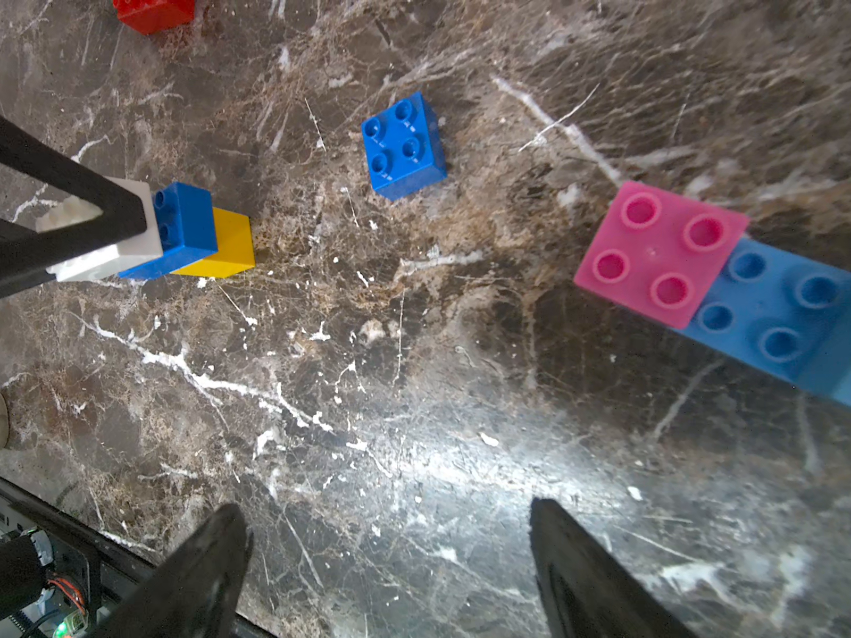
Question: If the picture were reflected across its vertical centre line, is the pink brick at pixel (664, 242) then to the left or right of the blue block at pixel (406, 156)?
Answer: left

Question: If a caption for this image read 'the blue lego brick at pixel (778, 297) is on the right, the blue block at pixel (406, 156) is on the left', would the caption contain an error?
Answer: no

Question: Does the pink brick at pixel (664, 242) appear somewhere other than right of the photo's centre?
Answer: no

